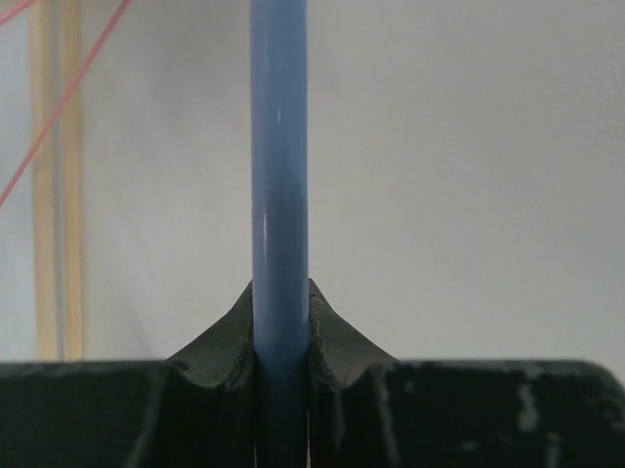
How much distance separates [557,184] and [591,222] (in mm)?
28

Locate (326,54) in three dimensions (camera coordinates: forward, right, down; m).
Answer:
(0.301, 0.010, -0.129)

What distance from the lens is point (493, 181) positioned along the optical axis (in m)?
0.26

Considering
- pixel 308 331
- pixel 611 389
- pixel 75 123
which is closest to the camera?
pixel 611 389

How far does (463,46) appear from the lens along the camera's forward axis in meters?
0.27

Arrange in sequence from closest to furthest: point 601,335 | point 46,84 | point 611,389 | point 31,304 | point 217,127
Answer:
point 611,389
point 601,335
point 217,127
point 46,84
point 31,304

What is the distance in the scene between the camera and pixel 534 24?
25.0cm

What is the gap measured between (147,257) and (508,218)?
0.30m

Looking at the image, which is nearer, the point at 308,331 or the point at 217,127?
the point at 308,331

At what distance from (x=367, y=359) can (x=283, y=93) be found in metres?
0.06

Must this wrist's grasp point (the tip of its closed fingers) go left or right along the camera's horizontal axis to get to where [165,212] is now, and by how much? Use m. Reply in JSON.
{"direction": "left", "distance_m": 0.122}

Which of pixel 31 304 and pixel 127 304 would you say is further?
pixel 31 304

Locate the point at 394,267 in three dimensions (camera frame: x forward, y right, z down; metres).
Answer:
(0.290, 0.055, 0.023)

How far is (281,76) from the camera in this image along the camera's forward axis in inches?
3.37

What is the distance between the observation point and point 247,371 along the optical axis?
76 millimetres

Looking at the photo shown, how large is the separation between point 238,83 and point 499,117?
0.633 ft

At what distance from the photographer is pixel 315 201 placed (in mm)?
310

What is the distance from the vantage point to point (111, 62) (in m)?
0.39

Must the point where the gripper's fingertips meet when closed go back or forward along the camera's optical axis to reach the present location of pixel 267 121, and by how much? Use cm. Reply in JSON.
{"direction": "back", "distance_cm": 6.3}

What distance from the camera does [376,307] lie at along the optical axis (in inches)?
11.69

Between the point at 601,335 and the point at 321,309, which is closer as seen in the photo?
the point at 321,309

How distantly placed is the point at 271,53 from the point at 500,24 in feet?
0.75

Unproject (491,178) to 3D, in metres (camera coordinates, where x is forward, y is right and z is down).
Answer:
(0.264, 0.110, -0.034)

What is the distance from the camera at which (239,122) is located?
0.33 metres

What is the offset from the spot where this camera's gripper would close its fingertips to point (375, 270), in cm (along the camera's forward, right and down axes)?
(14.7, 5.4, 0.7)

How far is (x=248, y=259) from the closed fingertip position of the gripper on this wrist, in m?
0.19

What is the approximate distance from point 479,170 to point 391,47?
0.10 meters
